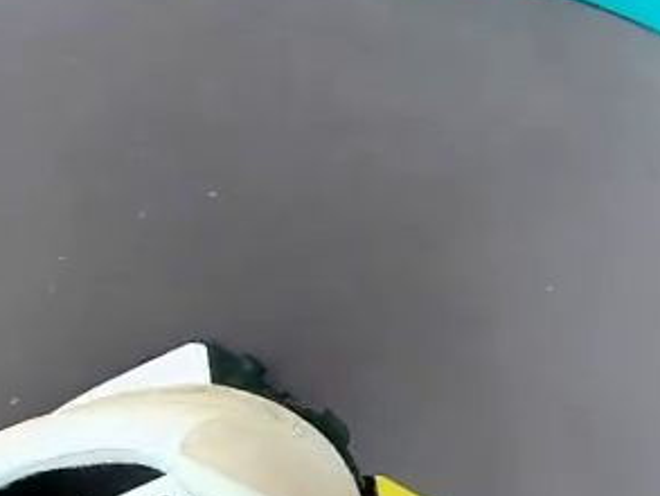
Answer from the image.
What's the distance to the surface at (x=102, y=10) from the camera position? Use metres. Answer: ~0.184 m
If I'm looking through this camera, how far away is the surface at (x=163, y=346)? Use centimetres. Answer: ~16.2 cm
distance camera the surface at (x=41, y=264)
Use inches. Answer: ~6.1 in
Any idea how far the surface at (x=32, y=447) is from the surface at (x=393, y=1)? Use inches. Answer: ~10.1 in
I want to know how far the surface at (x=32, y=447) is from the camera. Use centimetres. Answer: ~7.1 cm
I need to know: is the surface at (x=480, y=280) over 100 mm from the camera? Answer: yep
